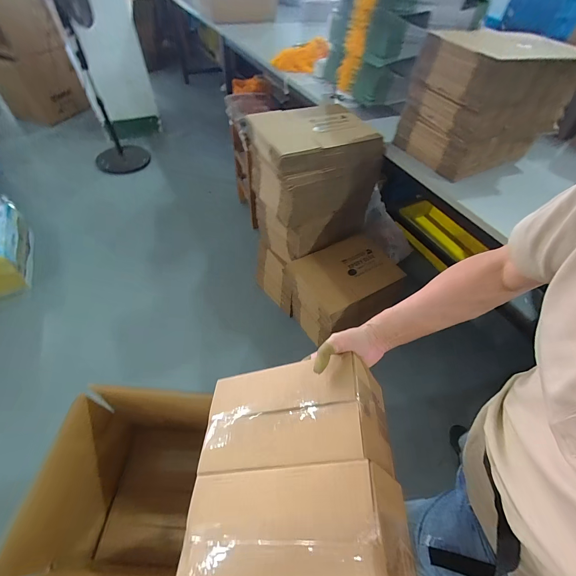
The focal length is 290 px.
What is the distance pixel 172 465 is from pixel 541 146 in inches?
67.64

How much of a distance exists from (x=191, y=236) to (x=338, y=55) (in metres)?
1.242

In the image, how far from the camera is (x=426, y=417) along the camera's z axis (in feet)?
3.833

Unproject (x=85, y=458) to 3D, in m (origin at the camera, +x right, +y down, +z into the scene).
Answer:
(-0.426, 0.363, 0.609)

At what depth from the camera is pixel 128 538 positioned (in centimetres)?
69.3

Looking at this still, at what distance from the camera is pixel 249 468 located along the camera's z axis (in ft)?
1.286

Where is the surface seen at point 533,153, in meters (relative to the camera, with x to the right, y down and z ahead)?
(0.959, -0.517, 1.096)

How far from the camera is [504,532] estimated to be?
31.9 centimetres

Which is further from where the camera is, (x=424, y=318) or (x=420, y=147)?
(x=420, y=147)

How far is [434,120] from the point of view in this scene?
2.918ft

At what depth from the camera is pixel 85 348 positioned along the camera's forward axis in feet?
5.596

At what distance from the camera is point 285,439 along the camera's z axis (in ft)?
1.279

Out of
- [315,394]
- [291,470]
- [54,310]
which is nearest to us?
[291,470]

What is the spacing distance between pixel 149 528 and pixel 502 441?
2.765 ft

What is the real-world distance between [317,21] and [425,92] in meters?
1.639

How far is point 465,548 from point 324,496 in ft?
0.974

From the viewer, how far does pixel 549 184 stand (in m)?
1.029

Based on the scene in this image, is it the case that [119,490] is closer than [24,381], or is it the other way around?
[119,490]

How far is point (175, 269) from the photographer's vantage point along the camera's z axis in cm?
185.8

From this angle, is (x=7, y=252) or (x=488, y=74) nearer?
(x=488, y=74)

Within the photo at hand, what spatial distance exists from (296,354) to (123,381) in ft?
3.648

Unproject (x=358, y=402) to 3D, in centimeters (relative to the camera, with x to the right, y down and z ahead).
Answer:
(9.6, 15.6, 37.5)

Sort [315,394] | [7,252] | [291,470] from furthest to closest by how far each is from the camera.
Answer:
[7,252], [315,394], [291,470]
